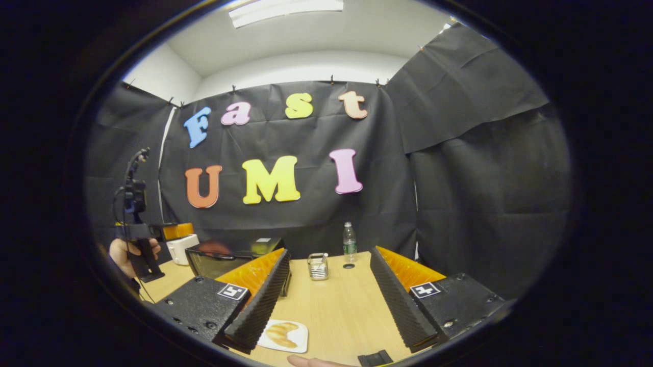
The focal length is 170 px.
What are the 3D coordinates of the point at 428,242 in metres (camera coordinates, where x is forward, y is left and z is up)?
(0.788, -0.592, -0.370)

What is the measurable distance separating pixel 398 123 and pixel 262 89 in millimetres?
1092

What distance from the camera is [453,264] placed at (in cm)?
56.1

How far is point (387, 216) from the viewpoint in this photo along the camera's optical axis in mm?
929

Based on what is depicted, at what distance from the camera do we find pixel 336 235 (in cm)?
91.2

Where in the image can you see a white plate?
(298, 339)

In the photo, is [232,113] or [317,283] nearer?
[317,283]

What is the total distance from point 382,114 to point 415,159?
0.463m

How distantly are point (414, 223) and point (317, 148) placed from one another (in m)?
0.821

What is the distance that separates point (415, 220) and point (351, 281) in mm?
645

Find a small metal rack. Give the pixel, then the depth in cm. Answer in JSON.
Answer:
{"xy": [318, 266], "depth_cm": 55.6}

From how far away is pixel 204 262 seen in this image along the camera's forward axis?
1.198 feet

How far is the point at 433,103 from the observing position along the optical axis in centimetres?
68.0

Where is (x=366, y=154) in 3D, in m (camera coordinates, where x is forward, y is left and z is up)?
(0.998, -0.239, 0.233)

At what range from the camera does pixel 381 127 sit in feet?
3.437

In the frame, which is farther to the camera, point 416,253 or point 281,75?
point 281,75

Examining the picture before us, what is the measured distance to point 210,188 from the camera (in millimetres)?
863

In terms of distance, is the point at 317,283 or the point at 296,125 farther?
the point at 296,125

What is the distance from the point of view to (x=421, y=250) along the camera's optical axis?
849mm
